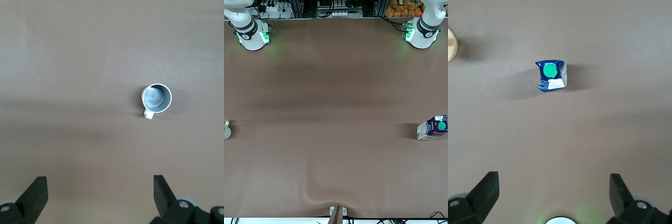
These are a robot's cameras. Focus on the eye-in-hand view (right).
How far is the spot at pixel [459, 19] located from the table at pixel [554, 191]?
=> 0.678 m.
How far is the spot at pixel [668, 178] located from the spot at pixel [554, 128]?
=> 0.467 m.
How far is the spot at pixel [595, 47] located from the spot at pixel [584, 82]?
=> 0.118 m.
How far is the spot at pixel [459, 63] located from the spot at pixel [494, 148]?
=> 0.315 m.
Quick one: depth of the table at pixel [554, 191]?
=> 0.715 m.
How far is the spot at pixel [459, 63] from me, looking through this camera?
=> 0.637 m.
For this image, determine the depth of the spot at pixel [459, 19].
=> 0.611 m.
